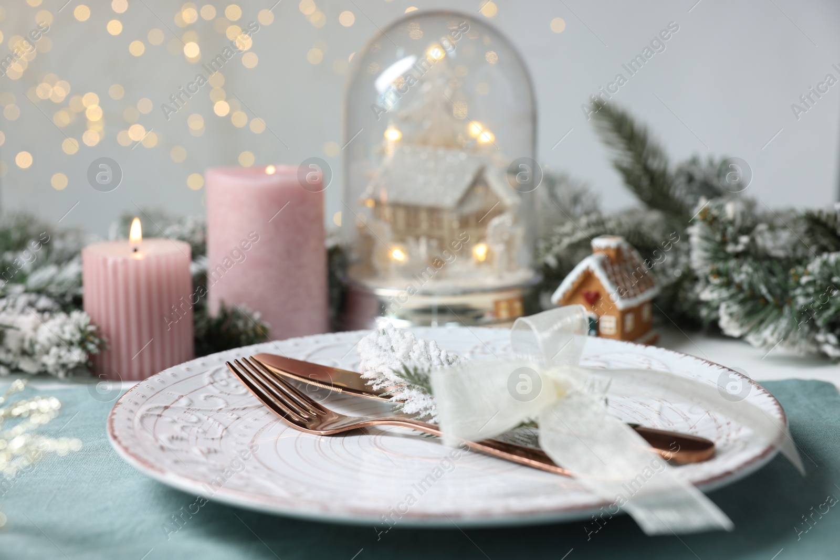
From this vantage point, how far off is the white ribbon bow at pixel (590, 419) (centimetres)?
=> 38.1cm
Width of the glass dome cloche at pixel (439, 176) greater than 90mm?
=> yep
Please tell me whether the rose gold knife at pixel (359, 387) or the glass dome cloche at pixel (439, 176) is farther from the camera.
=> the glass dome cloche
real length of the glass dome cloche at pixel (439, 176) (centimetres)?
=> 19.2cm
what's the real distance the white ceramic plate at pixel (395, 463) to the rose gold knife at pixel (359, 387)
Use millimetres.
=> 69mm
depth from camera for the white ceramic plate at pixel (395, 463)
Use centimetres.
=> 39.3cm
